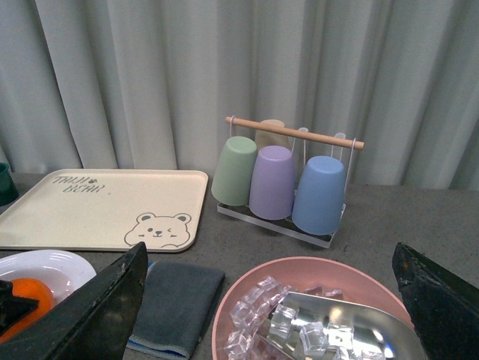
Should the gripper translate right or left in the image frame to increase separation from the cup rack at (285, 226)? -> left
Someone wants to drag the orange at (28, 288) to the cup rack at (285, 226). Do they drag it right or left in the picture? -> right
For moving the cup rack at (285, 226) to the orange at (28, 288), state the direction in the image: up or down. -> down
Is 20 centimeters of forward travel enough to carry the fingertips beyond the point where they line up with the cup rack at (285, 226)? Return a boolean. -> false
